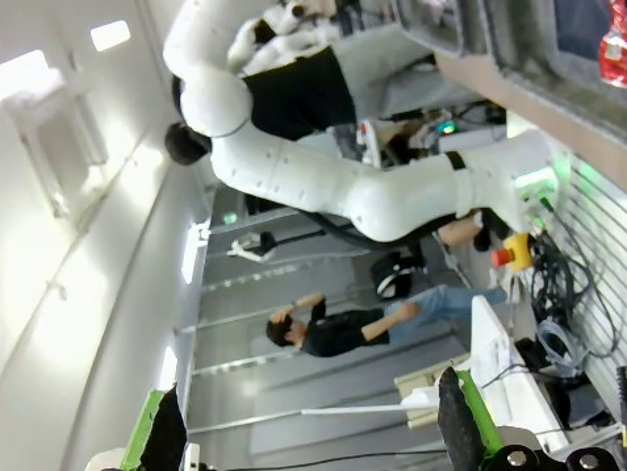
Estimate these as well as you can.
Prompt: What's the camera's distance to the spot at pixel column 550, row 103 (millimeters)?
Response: 405

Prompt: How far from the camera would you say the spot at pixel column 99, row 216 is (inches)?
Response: 122.4

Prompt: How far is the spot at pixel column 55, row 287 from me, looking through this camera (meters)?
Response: 2.395

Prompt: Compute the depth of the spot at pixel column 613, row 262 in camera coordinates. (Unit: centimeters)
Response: 67.7

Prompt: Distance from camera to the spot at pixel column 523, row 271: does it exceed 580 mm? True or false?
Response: true

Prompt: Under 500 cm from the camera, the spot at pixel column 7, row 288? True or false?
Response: true

